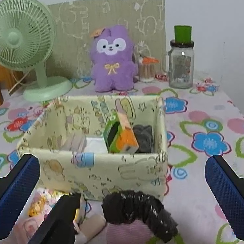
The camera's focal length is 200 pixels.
Query: Check which of the pale yellow fabric box at <97, 169> and the orange-green pack at <120, 134> is farther from the camera.
Result: The orange-green pack.
Query: Let's figure out how wide the purple plush at <111, 61> is.
Result: Approximately 133 mm.
Query: camera to the purple plush at <111, 61> distance pls
Result: Approximately 587 mm.
